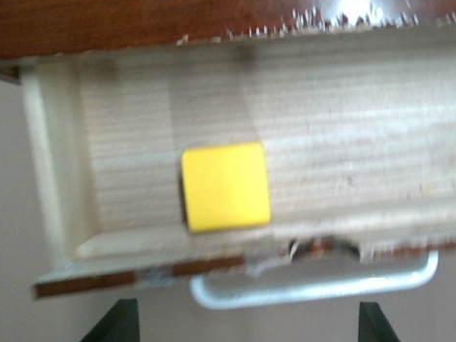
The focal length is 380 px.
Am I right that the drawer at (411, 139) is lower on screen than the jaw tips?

no

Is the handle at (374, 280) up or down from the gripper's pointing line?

down

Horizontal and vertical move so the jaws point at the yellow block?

0.8 in to the left, 2.0 in up

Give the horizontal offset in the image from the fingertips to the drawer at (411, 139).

4.3 in to the right

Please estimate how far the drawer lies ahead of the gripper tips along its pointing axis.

4.5 in

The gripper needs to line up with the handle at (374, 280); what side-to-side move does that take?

3.0 in to the right

